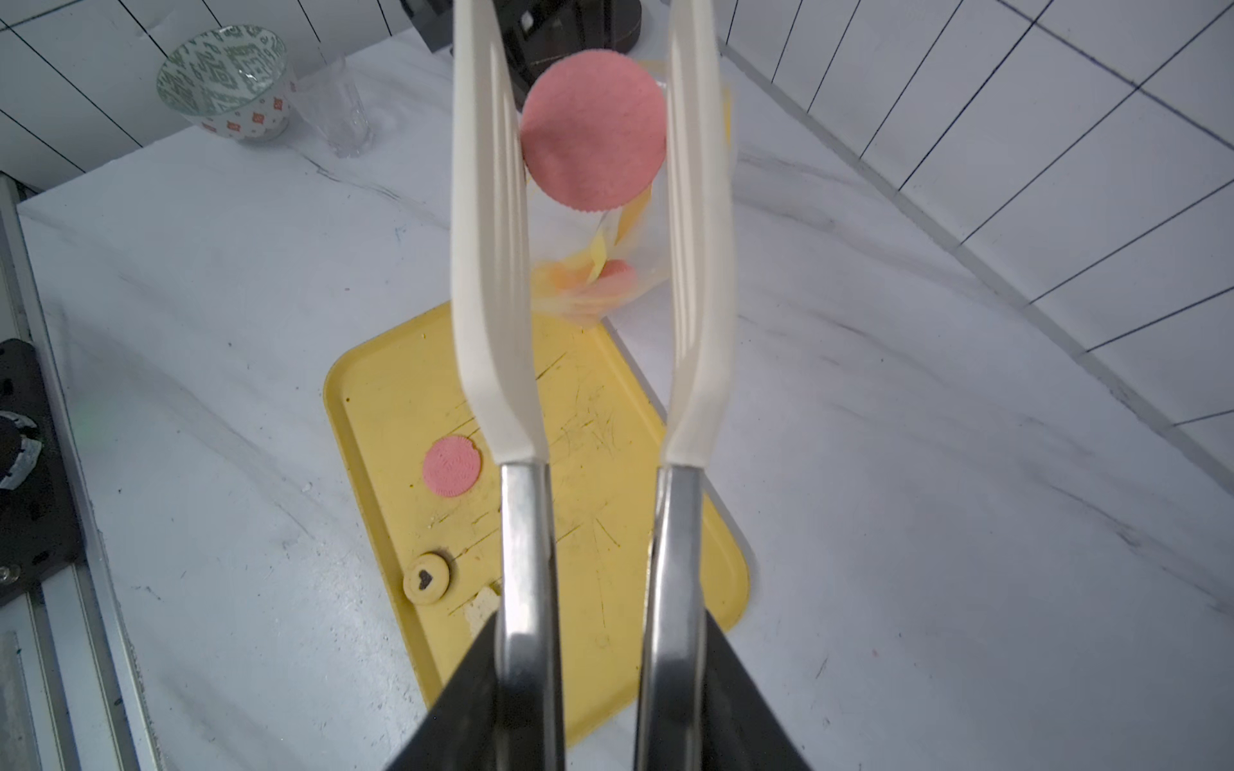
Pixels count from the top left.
### how far apart the patterned bowl seen at (x=223, y=81) and the yellow dark-centred round seen at (x=425, y=579)
(in cm)
51.7

### Estimate the distance from the camera to the patterned bowl. (in cm)
44.3

### is the pink cookie thinner than 2 cm across
True or false?
False.

### How far away from the viewer does the yellow dark-centred round sit? (in cm)
29.3

### Looking at this photo, what's the depth of the pink cookie? (in cm)
32.4

